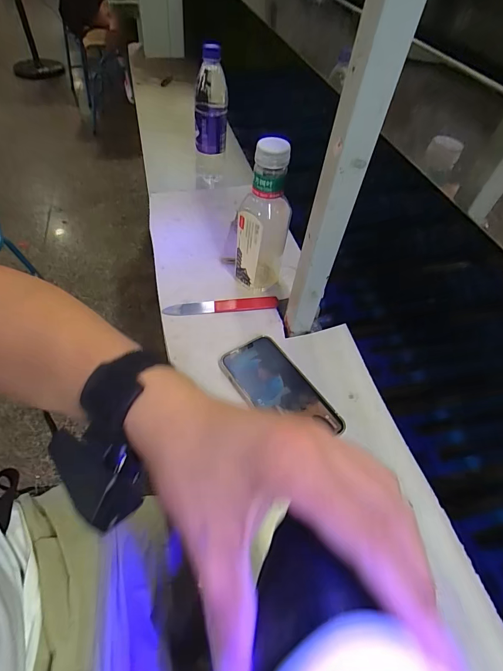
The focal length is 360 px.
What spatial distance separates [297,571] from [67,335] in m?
0.205

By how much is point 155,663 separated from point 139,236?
177.4cm

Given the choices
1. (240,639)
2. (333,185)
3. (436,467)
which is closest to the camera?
(240,639)

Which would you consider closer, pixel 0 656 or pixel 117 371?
pixel 117 371

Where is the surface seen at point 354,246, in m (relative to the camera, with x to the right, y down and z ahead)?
(0.210, -0.185, 0.766)

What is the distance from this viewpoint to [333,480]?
0.468 ft

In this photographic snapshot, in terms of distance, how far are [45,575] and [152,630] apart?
0.453 ft

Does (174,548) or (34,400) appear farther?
(174,548)

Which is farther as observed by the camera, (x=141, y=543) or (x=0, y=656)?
(x=141, y=543)

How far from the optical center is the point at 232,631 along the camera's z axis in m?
0.143

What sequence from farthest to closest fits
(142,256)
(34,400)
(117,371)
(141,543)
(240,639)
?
(142,256), (141,543), (34,400), (117,371), (240,639)

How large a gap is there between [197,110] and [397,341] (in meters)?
0.567

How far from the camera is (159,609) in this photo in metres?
0.412

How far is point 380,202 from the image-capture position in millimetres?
862

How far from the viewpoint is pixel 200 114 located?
68.9 cm

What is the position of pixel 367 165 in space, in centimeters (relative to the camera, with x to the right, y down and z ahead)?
(10.3, -15.3, 33.5)

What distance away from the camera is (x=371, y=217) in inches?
32.21

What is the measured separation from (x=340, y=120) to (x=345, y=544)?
324 mm

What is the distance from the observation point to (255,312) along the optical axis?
0.529 meters

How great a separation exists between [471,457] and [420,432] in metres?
0.071

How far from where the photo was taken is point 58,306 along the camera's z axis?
0.848 feet

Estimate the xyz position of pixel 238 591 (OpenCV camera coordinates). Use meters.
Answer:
(-0.006, 0.108, 0.149)

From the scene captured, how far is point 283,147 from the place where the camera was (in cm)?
42.2
